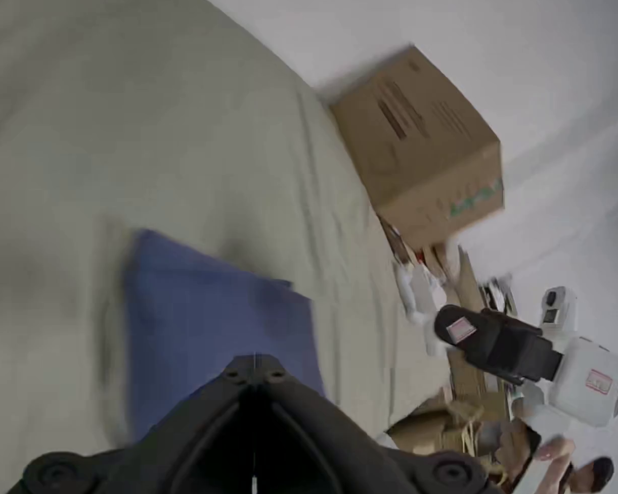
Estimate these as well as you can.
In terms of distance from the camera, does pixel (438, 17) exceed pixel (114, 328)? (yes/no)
Yes
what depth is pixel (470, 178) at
0.906 metres
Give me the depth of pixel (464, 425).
1.123 metres
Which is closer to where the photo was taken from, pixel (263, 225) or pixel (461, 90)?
Pixel (263, 225)
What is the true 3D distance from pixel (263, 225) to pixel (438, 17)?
1.246 metres
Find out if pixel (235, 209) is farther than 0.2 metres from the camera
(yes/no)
Yes
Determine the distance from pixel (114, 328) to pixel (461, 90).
1.723 metres
